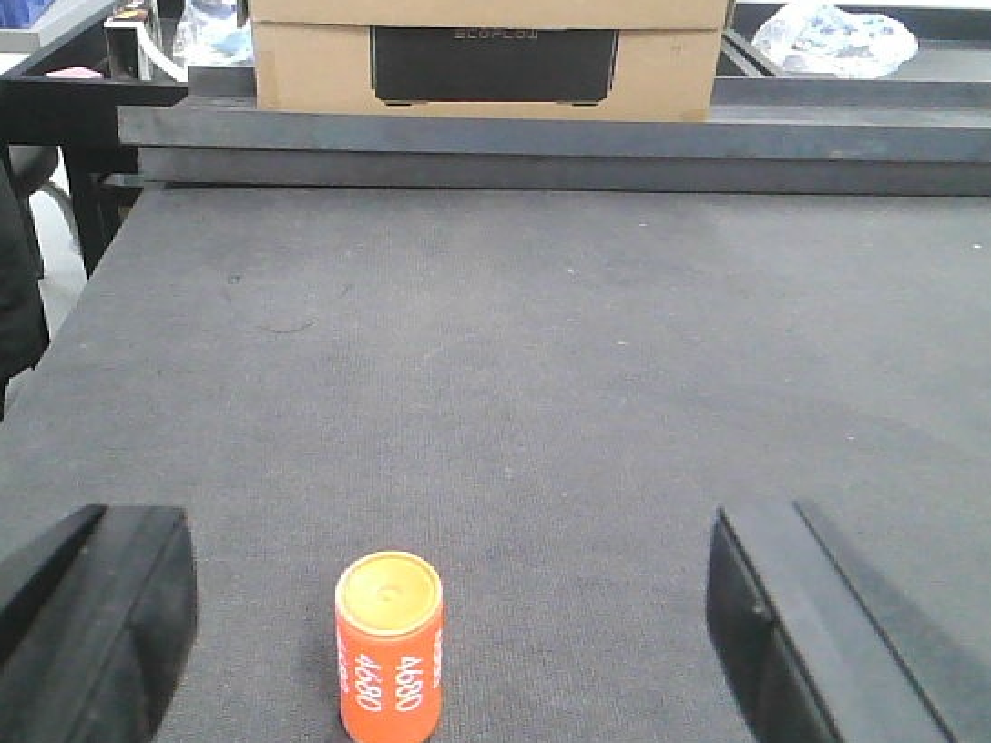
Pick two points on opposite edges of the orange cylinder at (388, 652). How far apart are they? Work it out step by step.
Physical size ≈ 4.3 cm
Edges: (337, 652), (441, 652)
Size in pixels = 441 - 337 = 104 px
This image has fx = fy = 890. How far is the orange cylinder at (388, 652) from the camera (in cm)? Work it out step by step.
Depth = focal length · physical size / size in pixels = 890 · 4.3 / 104 = 36.8 cm
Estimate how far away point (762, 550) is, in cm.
9.5
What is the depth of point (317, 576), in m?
0.478
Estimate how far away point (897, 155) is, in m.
0.905
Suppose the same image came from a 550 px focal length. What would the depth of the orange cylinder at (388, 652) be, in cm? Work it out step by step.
Depth = focal length · physical size / size in pixels = 550 · 4.3 / 104 = 22.7 cm
